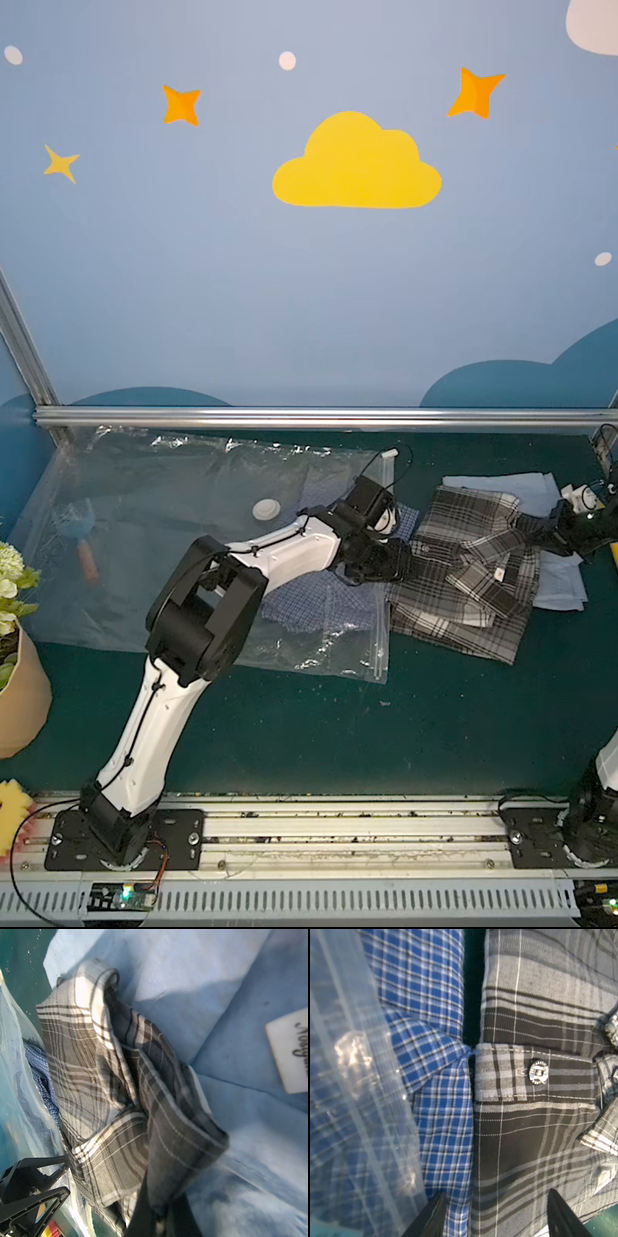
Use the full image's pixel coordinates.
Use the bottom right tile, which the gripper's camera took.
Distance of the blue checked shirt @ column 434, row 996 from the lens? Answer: around 84 millimetres
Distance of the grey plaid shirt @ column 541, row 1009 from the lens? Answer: around 90 millimetres
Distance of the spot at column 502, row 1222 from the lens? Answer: around 99 millimetres
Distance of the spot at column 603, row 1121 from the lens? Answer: around 116 millimetres
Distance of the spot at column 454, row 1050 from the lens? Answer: around 82 millimetres
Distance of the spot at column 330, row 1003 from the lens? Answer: around 72 millimetres
